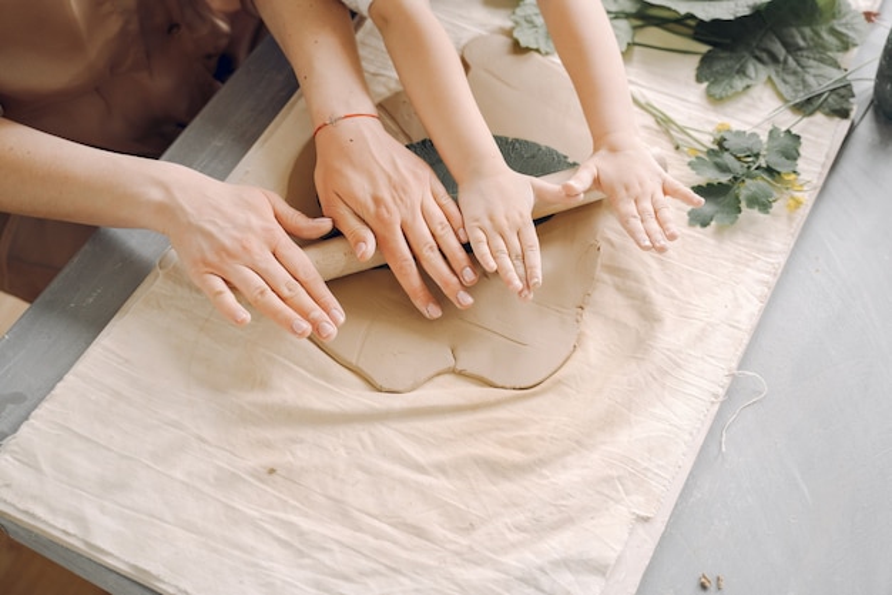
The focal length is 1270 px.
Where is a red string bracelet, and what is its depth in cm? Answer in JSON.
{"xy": [342, 117], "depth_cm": 111.9}
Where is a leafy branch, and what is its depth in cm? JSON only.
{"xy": [735, 169], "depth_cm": 117.6}
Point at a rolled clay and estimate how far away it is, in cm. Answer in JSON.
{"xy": [493, 313], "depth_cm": 110.0}
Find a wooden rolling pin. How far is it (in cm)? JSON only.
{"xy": [349, 264], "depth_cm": 108.7}
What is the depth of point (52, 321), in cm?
111.6
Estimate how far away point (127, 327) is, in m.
1.097
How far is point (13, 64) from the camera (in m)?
1.090
